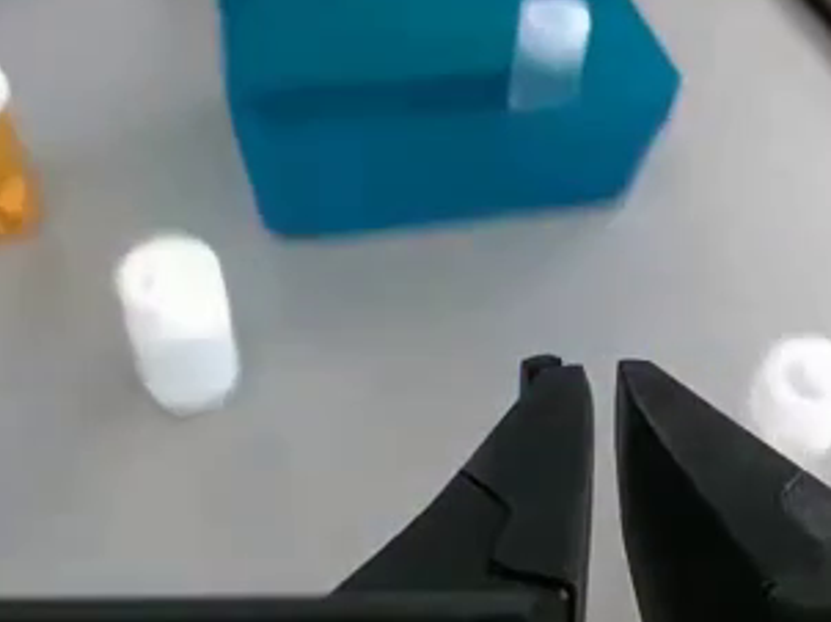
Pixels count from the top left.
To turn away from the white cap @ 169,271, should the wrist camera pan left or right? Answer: Right
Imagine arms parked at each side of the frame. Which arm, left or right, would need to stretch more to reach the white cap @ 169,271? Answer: Right
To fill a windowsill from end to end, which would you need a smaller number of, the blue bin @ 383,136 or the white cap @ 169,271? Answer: The blue bin
